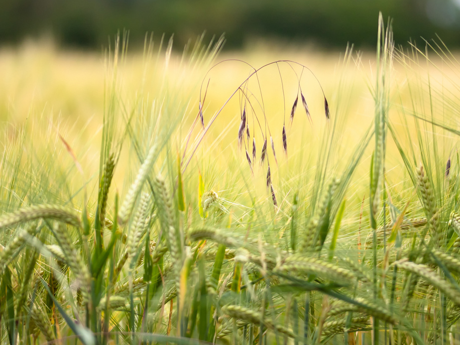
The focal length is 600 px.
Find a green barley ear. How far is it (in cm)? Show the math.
Location: (167, 218)
Opposite edges: (156, 177), (180, 263)
Span in pixels = sqrt((180 - 156)^2 + (263 - 177)^2) = 89 px
Real span ≈ 7.5 cm
Depth = focal length * real span / span in pixels = 600 * 7.5 / 89 = 50.6 cm
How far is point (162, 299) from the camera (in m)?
0.587
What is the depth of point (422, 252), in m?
0.562
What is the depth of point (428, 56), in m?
0.682
